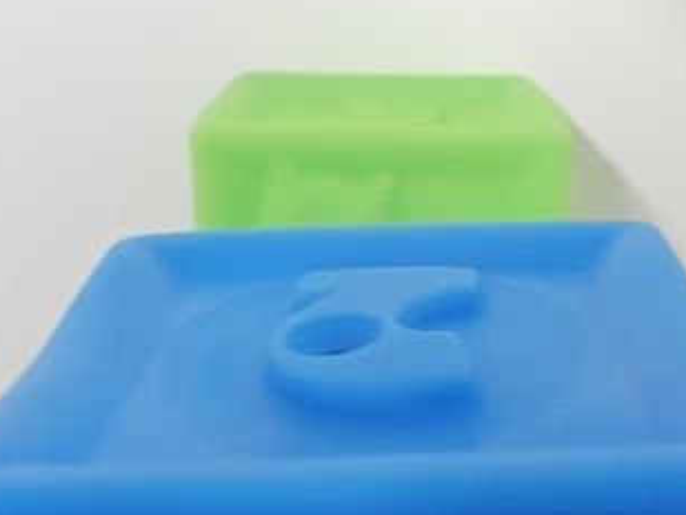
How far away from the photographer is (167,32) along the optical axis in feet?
0.674

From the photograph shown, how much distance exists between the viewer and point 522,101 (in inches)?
7.43

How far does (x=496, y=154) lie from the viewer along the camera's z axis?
6.11 inches

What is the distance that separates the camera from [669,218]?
0.688 feet

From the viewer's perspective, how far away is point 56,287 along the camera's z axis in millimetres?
220

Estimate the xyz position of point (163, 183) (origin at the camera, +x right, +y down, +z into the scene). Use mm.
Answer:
(-34, -14, 213)

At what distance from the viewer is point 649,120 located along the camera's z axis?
0.205 metres

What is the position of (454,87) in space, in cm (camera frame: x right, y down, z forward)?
(1.9, -3.0, 19.6)

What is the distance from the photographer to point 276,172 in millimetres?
159

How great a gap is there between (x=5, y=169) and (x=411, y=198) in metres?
0.092

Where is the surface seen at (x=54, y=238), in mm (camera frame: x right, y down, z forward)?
(-55, -4, 218)

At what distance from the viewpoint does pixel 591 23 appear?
0.201m

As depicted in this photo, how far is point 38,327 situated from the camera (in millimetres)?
223
